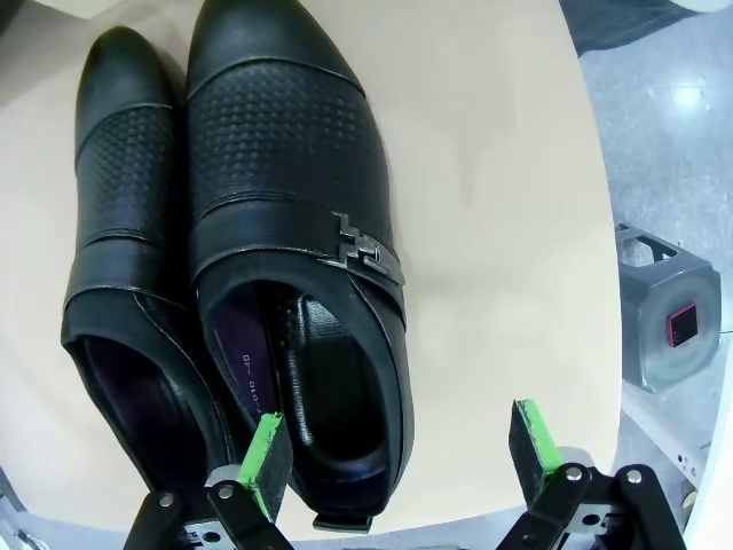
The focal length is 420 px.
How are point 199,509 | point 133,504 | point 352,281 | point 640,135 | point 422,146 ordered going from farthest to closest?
point 640,135 → point 133,504 → point 422,146 → point 352,281 → point 199,509

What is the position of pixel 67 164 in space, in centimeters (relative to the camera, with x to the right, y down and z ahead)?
(-19.4, -8.3, 22.6)

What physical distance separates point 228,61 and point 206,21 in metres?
0.043

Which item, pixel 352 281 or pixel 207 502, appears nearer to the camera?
pixel 207 502

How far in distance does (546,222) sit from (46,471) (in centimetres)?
47.6

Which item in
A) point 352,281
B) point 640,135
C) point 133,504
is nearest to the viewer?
point 352,281

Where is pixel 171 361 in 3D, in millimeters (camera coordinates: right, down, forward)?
(-75, 30, 158)

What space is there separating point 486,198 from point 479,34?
0.083m

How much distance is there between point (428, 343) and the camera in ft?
0.697

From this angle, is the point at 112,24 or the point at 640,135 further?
the point at 640,135

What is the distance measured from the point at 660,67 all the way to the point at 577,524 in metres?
1.320

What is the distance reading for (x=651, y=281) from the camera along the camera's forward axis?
26.98 inches

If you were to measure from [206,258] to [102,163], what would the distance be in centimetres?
8.5

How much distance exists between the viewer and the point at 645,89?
873 mm

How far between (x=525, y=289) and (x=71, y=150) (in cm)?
29.0

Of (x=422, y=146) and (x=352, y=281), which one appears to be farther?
(x=422, y=146)

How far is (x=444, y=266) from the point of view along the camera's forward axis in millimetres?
202

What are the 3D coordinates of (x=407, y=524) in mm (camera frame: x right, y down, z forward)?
(34, 154, 242)

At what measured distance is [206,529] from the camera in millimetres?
79

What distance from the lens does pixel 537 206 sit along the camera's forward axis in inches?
7.39

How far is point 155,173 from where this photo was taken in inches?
6.93

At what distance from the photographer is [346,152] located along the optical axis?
0.572ft

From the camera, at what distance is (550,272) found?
19.3 centimetres
